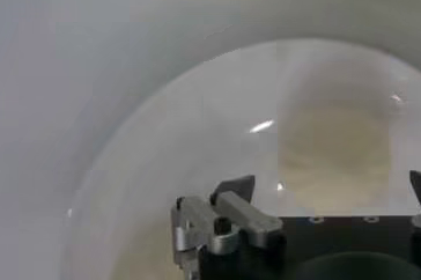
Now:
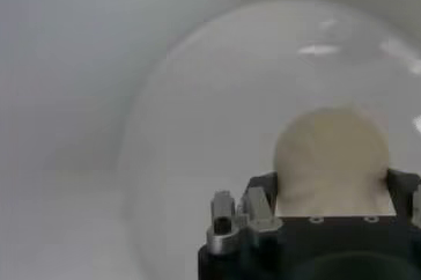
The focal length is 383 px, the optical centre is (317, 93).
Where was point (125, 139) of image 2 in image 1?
[76, 204]
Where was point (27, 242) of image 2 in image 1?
out of view
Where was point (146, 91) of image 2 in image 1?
[110, 144]
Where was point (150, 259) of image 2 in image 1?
out of view
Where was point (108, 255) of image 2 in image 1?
out of view
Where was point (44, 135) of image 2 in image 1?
out of view
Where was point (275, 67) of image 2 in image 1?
[286, 123]
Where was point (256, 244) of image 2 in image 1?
on the gripper
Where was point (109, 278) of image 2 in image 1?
out of view
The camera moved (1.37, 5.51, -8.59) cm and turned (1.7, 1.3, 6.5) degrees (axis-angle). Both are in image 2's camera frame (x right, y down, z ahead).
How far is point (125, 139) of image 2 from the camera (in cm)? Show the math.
Match in image 1: (76, 204)
Lens distortion: small
Without the rotation = (76, 204) rotated by (-1.7, -1.3, -6.5) degrees = (76, 246)
Shift in y = 246 - 139 = 107 px
Pixels from centre = 246 - 93 = 153 px
Depth = (focal length * move down - pixels from centre * move ahead) / shift = (383 * 5.51 - 153 * (-8.59)) / 107 = (2110.33 - (-1314.27)) / 107 = 3424.6 / 107 = 32.0 cm
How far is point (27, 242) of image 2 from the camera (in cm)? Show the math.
Match in image 1: out of view, so can't triangulate
Depth by eye: about 29.9 cm
